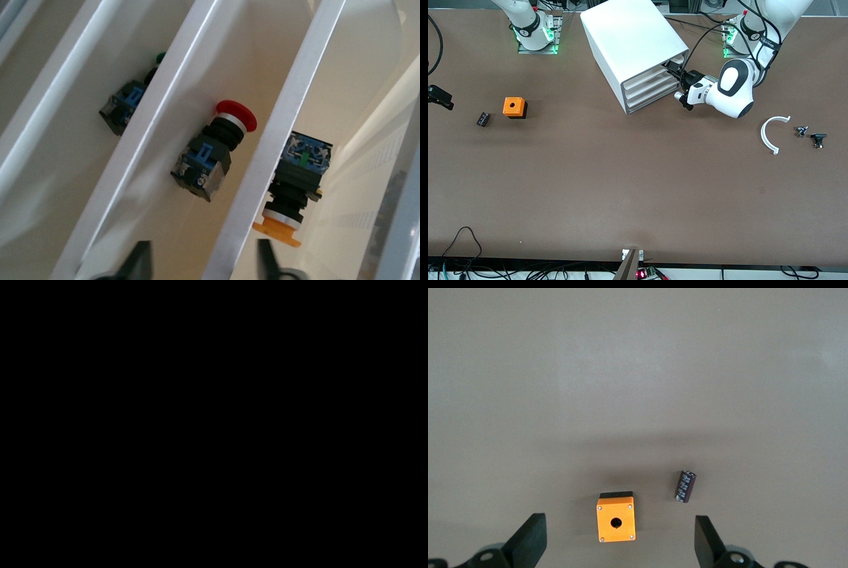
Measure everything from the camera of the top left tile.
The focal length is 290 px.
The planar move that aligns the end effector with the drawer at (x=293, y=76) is 46 mm to the right and 99 mm up.
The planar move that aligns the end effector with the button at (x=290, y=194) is 61 mm to the right and 21 mm up.
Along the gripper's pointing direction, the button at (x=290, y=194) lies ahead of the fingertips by 52 mm.
